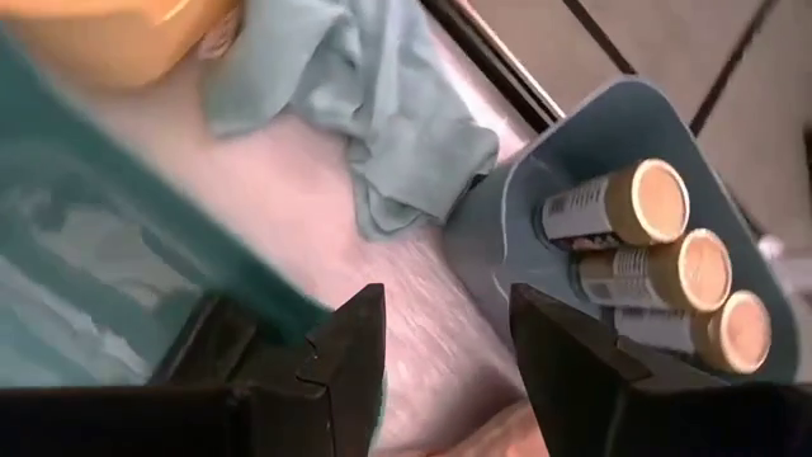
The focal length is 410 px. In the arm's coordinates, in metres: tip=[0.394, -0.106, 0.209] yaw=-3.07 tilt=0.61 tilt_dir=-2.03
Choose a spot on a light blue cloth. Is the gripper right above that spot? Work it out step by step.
Light blue cloth: at (327, 57)
Where the gripper would land: (333, 295)
Gap right in the image ≈ -0.015 m
Gap up in the image ≈ 0.171 m
Image right, in the arm's axes = (cos(yaw), sin(yaw)) = (cos(-3.07), sin(-3.07)) = (-0.997, -0.072)
Image up, in the arm's axes = (-sin(yaw), cos(yaw)) = (0.072, -0.997)
Move = gap right · image right + gap up · image up = -0.015 · (-0.997, -0.072) + 0.171 · (0.072, -0.997) = (0.027, -0.169) m
New position = tip + move = (0.394, -0.106) + (0.027, -0.169) = (0.421, -0.275) m
Length of the move = √(0.027² + (-0.169)²) = 0.171 m
Lined up (within 0.02 m)? 0.171 ≥ 0.02, so no
